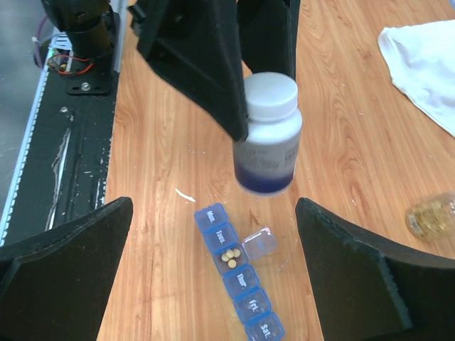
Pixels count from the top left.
<question>How long is the white pill bottle @ [264, 158] please?</question>
<answer>89 mm</answer>
<question>Say how far the translucent blue pill-organizer strip @ [232, 255] is from the cap @ [271, 91].</question>
<answer>233 mm</answer>
<question>Out of the translucent blue pill-organizer strip @ [232, 255] and the white pill bottle @ [264, 158], which one is the farther away?</question>
<answer>the translucent blue pill-organizer strip</answer>
